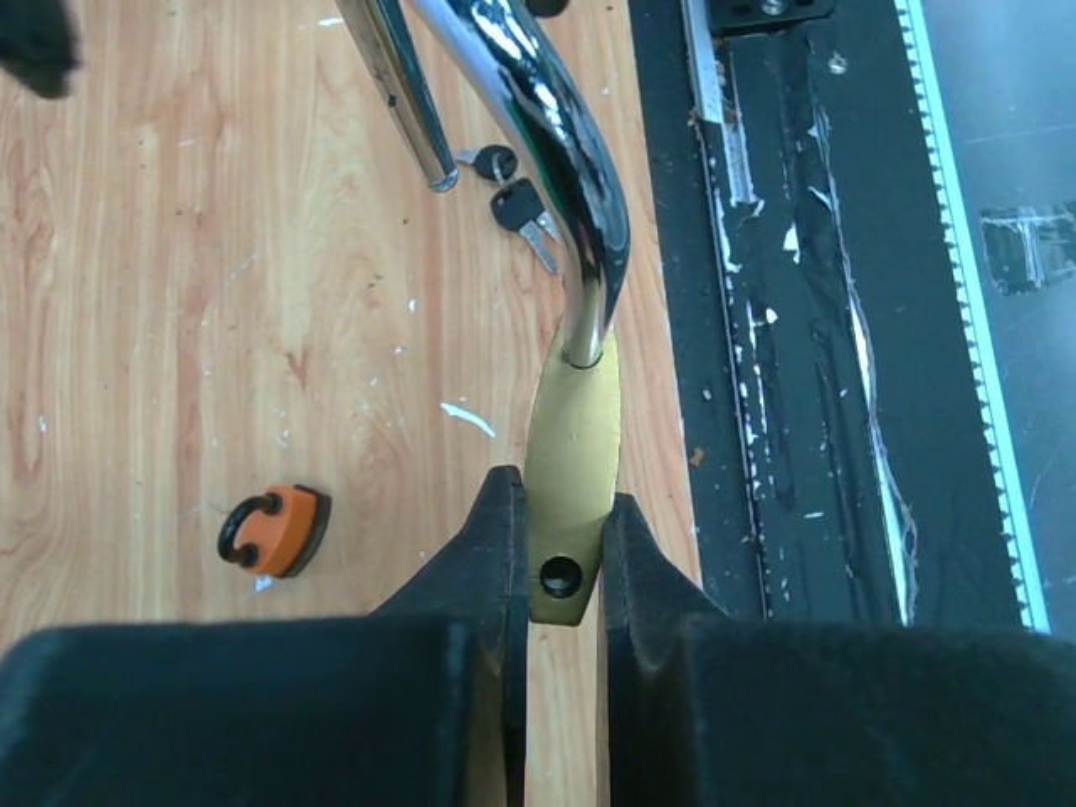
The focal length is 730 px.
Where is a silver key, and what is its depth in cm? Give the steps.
Location: (518, 209)
Edge pixels: (506, 186), (548, 271)
Size in the image = sqrt((548 - 506)^2 + (271 - 186)^2) = 95 px
Physical size: about 5.2 cm
Depth = focal length * physical size / size in the image = 730 * 5.2 / 95 = 40.0 cm
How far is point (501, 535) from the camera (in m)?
0.11
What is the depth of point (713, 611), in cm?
8.3
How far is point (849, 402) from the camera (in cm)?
36.9
